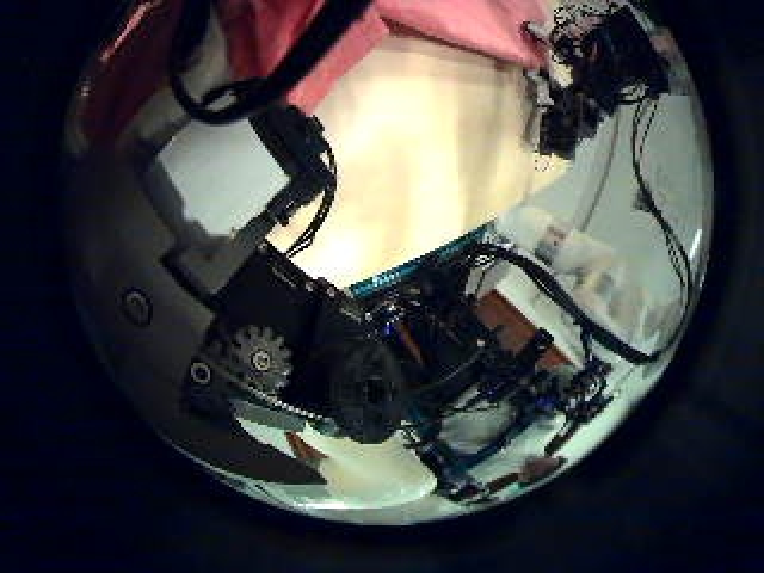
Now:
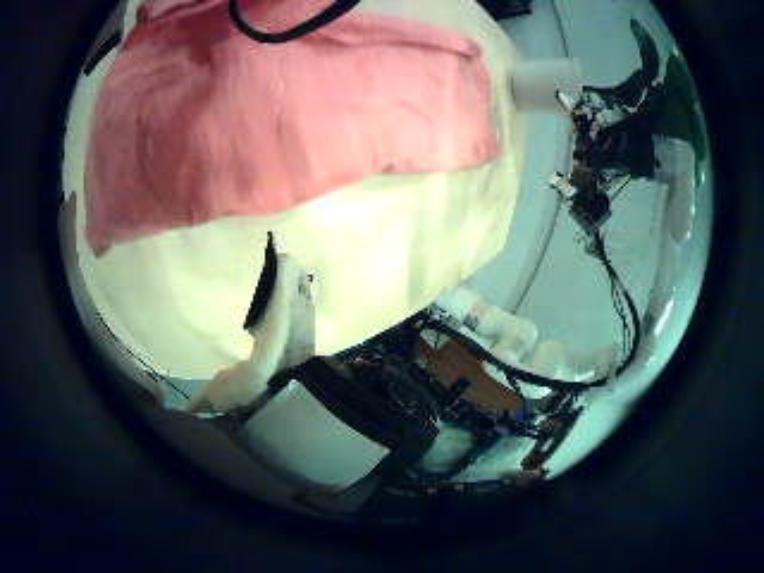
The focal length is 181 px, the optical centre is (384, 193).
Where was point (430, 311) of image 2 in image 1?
[489, 239]
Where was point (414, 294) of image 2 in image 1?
[481, 189]
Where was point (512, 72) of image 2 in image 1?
out of view
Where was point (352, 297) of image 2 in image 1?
[384, 152]
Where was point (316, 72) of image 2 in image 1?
out of view
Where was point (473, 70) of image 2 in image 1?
out of view
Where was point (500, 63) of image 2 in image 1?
out of view
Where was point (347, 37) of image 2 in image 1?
out of view
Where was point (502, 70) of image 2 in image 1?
out of view
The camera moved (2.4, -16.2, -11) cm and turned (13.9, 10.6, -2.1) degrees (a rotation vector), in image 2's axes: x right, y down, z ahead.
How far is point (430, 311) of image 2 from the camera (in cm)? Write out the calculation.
Match in image 1: (489, 239)
Lens distortion: too large to triangulate
Depth ≈ 50.0 cm
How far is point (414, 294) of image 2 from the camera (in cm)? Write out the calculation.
Match in image 1: (481, 189)
Lens distortion: too large to triangulate
Depth ≈ 35.5 cm
